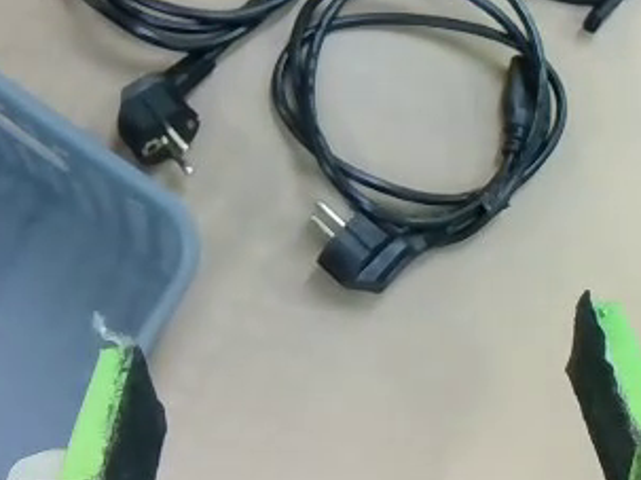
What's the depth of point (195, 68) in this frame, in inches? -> 15.5
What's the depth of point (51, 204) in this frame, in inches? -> 14.7
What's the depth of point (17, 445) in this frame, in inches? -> 14.0
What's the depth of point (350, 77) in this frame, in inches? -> 16.3
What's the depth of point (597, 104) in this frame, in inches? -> 17.1
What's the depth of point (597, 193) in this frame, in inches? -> 16.7
